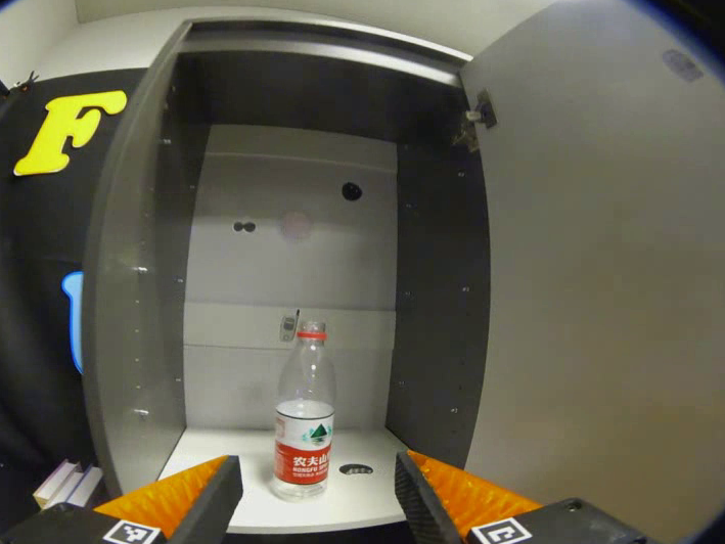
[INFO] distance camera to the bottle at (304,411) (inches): 11
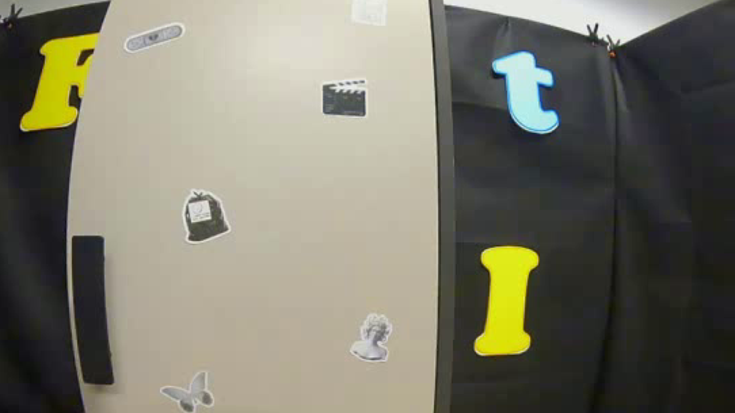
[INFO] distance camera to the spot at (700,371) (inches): 28
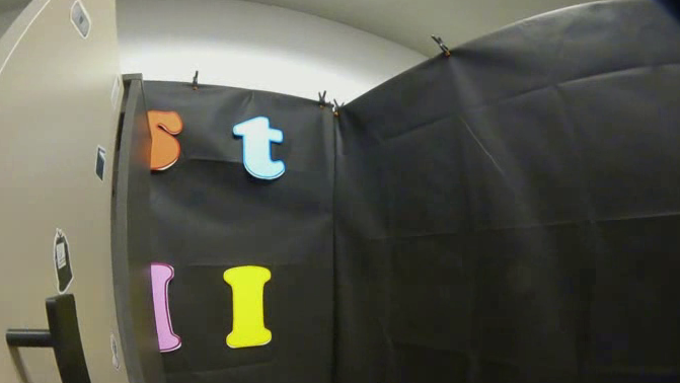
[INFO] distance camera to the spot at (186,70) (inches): 42
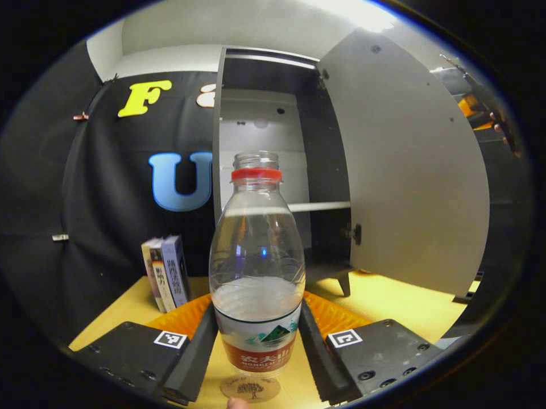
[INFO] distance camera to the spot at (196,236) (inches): 28
